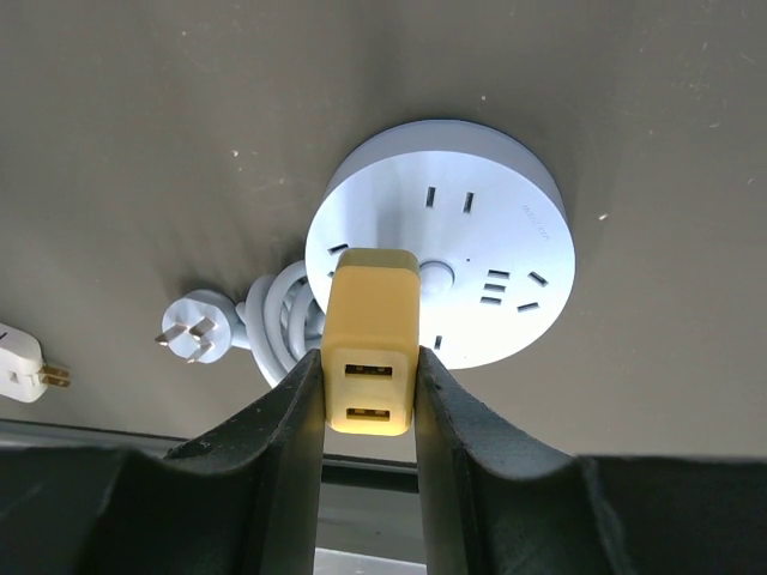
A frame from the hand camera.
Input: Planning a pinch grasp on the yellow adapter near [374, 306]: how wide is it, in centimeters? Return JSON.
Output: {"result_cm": 2.5}
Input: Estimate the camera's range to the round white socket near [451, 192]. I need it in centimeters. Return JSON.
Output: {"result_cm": 15.6}
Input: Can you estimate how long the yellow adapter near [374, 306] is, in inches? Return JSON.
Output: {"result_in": 2.2}
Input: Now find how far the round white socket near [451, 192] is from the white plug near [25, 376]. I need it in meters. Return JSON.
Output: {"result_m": 0.322}
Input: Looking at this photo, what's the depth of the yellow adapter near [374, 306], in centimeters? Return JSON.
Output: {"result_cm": 13.2}
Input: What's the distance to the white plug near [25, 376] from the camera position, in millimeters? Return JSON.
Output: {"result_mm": 315}
